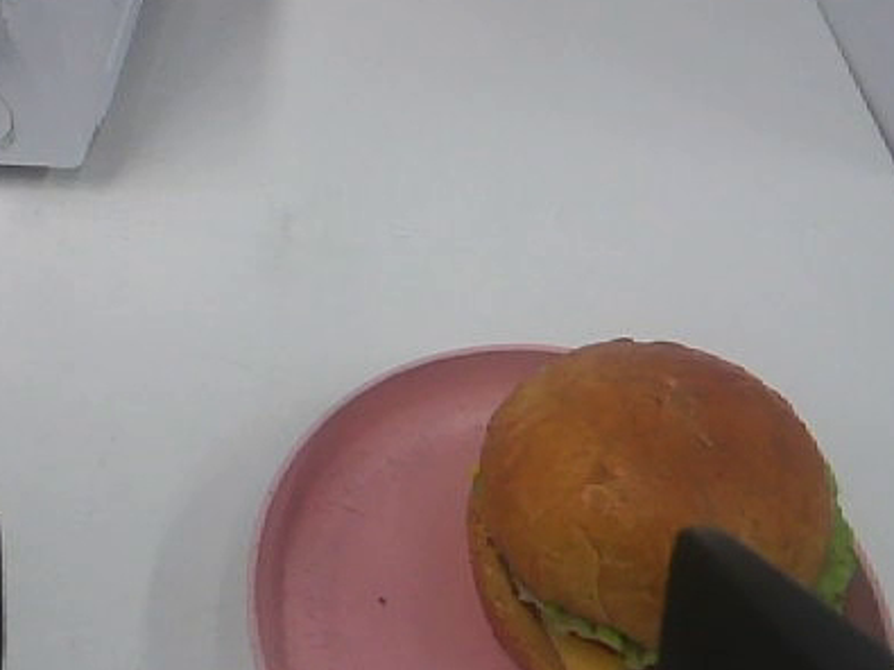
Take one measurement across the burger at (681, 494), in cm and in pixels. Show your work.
Physical size: about 11.2 cm
Opposite edges: (488, 611), (802, 422)
Size in pixels = sqrt((802 - 488)^2 + (611 - 422)^2) = 366 px
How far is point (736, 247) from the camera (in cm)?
52.4
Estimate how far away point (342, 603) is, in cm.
38.0
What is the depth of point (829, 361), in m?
0.48
